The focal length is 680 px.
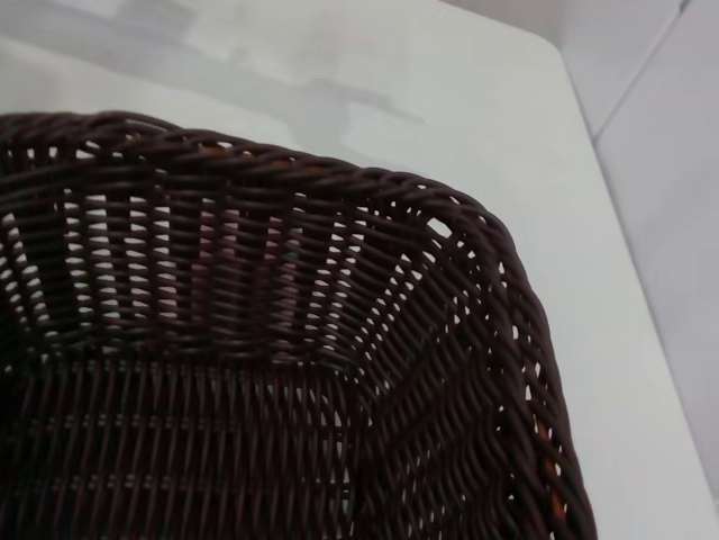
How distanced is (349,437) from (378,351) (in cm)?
4.0

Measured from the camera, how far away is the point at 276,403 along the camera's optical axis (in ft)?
1.02

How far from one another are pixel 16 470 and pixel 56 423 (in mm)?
22

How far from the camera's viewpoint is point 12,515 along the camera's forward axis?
0.25 meters

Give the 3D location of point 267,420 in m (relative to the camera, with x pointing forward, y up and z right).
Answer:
(0.303, -0.066, -0.044)

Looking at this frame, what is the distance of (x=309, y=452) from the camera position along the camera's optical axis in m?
0.30

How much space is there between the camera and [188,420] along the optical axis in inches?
11.43

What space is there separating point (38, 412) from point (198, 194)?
0.11 meters

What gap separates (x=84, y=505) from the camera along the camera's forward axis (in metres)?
0.26

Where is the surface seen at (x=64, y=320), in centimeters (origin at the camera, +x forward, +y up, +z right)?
(28.9, -2.0, -12.7)

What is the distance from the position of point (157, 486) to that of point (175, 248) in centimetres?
9.3

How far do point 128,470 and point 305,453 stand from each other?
72 millimetres

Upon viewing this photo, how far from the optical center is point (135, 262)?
0.907 feet

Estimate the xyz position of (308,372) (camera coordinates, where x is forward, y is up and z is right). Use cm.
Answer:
(32.5, -4.8, -2.8)

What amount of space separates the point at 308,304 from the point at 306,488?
3.10 inches

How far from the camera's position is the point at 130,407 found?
0.940ft

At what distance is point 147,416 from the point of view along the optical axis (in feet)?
0.94

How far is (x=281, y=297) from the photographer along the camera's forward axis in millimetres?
299
